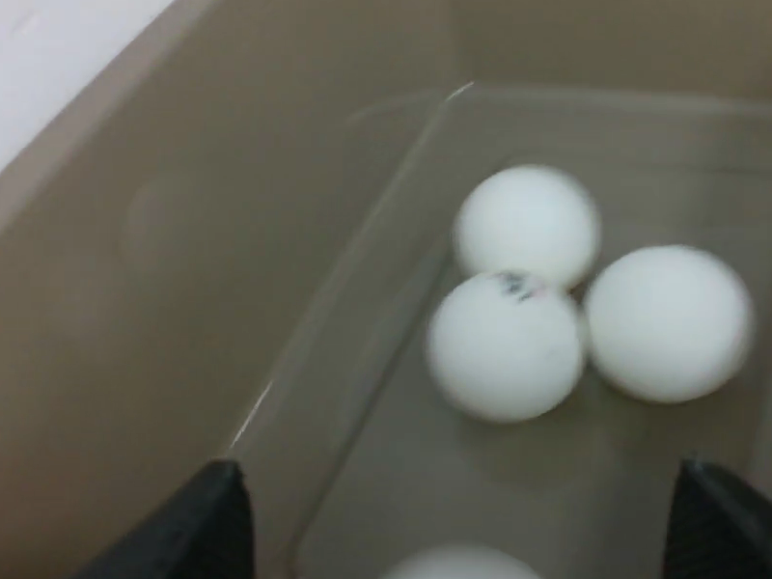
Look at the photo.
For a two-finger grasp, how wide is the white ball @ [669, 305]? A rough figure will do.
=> 0.04 meters
